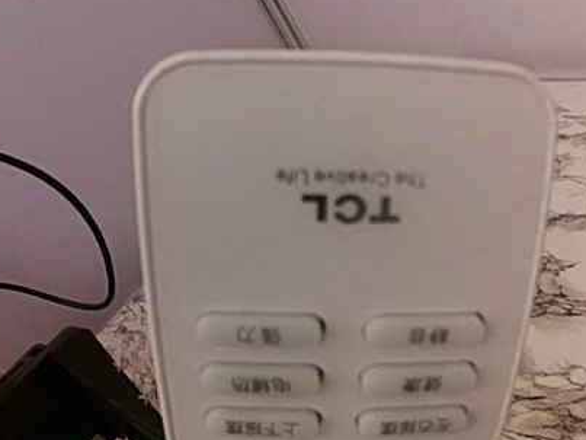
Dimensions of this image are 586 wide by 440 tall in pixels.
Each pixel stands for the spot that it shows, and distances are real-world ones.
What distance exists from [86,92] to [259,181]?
690 millimetres

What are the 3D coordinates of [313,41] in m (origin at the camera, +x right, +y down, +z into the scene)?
(0.034, -0.315, 0.850)

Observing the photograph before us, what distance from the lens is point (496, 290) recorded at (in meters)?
0.07

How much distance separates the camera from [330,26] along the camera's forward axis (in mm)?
797

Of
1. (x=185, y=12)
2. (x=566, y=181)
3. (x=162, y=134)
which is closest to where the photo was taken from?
(x=162, y=134)

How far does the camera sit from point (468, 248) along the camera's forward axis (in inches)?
2.50

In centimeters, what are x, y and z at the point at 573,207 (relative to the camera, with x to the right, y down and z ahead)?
(24.3, -1.1, 38.9)

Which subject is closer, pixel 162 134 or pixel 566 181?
pixel 162 134

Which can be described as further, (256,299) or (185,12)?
(185,12)

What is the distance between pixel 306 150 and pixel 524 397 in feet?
1.00

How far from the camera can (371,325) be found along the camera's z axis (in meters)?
0.07

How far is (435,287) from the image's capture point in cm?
6.5

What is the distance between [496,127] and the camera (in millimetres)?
59

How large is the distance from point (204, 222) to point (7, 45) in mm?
680

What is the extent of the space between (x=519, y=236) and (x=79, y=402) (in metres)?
0.20

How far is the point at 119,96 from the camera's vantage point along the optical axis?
697 millimetres

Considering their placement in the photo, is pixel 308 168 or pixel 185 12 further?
pixel 185 12

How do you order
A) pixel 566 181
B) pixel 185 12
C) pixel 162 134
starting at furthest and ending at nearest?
pixel 185 12 → pixel 566 181 → pixel 162 134

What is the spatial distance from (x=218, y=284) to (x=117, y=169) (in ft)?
2.28

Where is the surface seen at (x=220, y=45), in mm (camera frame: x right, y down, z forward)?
(-122, -287, 793)

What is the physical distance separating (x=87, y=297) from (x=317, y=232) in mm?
713

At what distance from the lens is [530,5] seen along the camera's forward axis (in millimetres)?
529

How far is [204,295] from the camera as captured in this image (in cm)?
6.6
